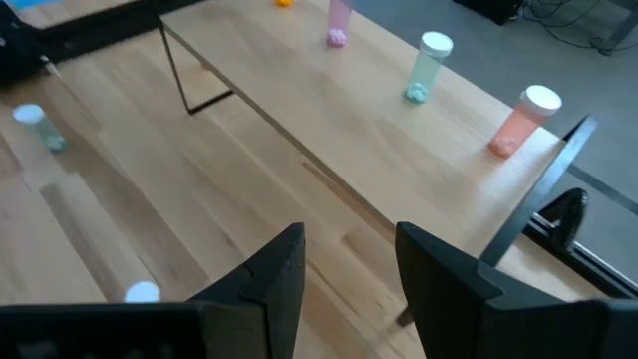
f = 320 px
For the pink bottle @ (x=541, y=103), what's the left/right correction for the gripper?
right 15.2 cm
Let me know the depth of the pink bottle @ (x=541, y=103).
approximately 24.2 cm
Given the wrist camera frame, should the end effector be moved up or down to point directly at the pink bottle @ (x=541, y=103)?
up
